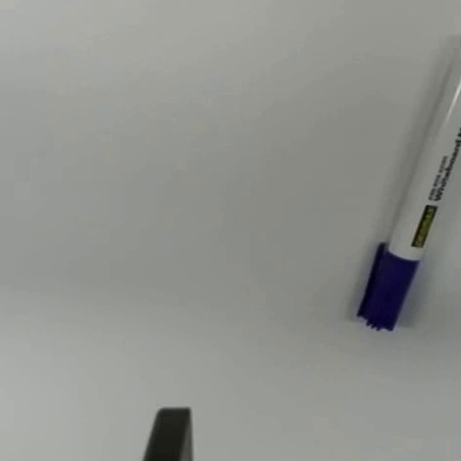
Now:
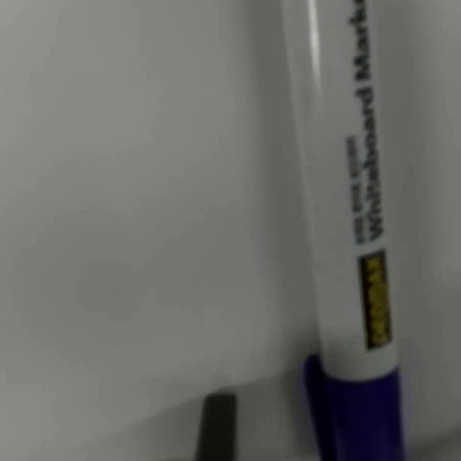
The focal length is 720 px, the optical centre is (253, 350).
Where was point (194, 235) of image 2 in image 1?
[360, 169]
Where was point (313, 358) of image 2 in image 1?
[383, 243]
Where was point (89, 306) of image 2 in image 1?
[300, 179]
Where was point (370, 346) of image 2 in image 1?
[412, 245]
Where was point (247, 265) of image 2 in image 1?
[375, 191]
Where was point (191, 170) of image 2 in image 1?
[373, 141]
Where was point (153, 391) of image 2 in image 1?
[305, 230]
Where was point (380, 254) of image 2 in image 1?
[435, 207]
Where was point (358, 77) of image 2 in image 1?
[457, 135]
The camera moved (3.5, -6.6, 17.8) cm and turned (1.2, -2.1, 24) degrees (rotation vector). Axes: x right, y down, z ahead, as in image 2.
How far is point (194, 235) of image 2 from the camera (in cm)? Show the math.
In image 1: (360, 169)
Lens distortion: small
With the camera's turn undone = (360, 169) rotated by (-1.2, 2.1, -24) degrees = (306, 151)
Shift in x = 306 - 194 = 112 px
Pixels from centre = 306 - 253 = 53 px
Depth = (focal length · move right - pixels from centre · move ahead) / shift = (720 · 3.5 - 53 · 17.8) / 112 = (2520 - 943.4) / 112 = 1576.6 / 112 = 14.1 cm
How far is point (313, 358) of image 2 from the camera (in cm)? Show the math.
In image 1: (383, 243)
Lens distortion: small
With the camera's turn undone = (383, 243) rotated by (-1.2, 2.1, -24) degrees = (357, 208)
Shift in y = 208 - 358 = -150 px
Pixels from centre = 208 - 350 = -142 px
Depth = (focal length · move down - pixels from centre · move ahead) / shift = (720 · (-6.6) - (-142) · 17.8) / (-150) = (-4752 - (-2527.6)) / (-150) = -2224.4 / (-150) = 14.8 cm
